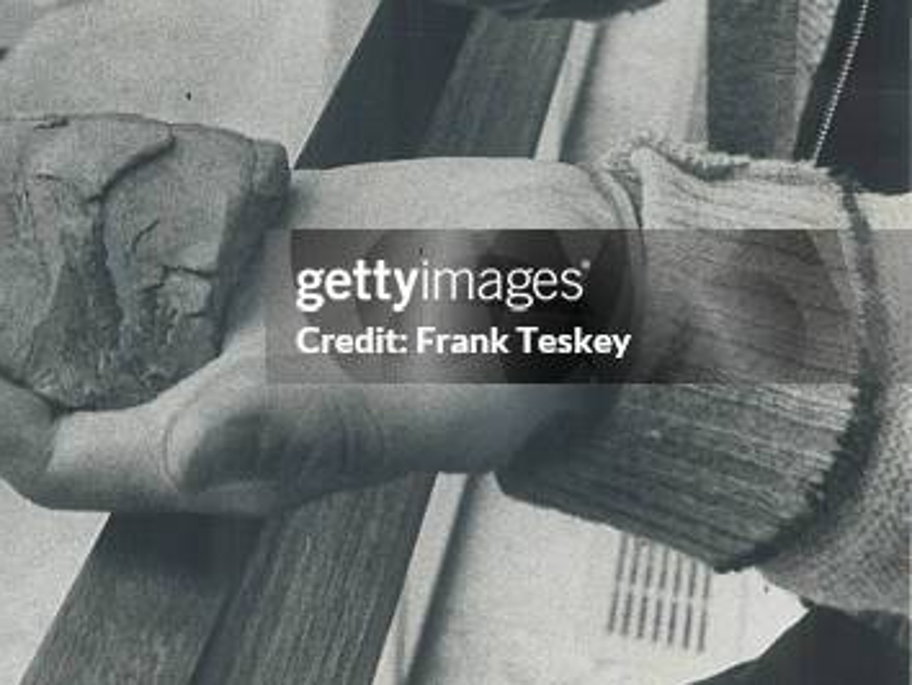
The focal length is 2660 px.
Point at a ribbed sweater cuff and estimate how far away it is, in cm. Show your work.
Position in the image: (727, 361)
Edge pixels: (686, 552), (769, 166)
Apparent span = sqrt((769 - 686)^2 + (552 - 166)^2) = 395 px
Real span ≈ 9.9 cm
Depth = focal length * real span / apparent span = 2660 * 9.9 / 395 = 66.7 cm
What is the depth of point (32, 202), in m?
0.686
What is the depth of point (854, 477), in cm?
64.4
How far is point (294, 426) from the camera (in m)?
0.644
